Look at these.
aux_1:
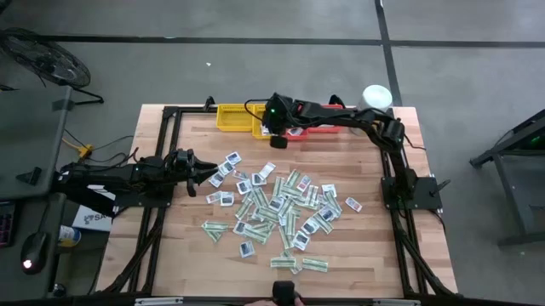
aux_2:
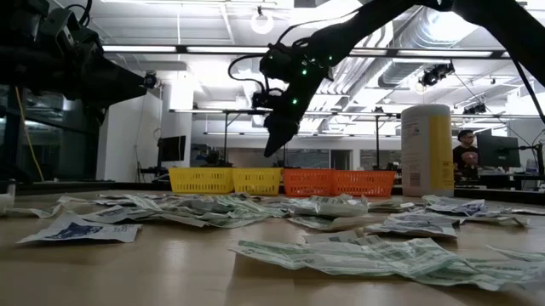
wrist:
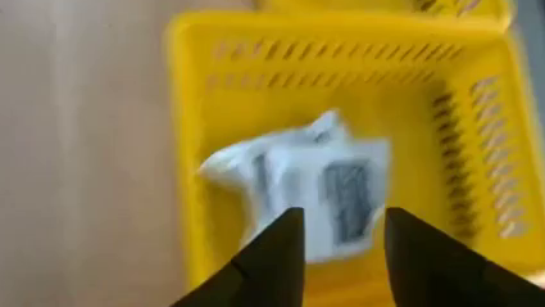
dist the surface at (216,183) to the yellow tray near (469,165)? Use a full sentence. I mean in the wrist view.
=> The actual distance between the surface at (216,183) and the yellow tray near (469,165) is close to 12.7 cm.
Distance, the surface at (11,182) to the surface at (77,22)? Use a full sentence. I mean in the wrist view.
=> The surface at (11,182) and the surface at (77,22) are 7.1 cm apart.
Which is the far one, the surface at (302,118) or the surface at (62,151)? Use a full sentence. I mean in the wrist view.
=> Measured from the camera, the farther of the surface at (302,118) and the surface at (62,151) is the surface at (302,118).
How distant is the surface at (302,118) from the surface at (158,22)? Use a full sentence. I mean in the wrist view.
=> The distance separating the surface at (158,22) and the surface at (302,118) is roughly 8.0 cm.
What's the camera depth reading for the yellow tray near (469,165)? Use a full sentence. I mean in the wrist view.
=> From where the picture was taken, the yellow tray near (469,165) is about 20.3 cm away.
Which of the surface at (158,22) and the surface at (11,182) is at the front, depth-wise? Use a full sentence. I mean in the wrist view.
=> Of the surface at (158,22) and the surface at (11,182), the camera is closer to the surface at (11,182).
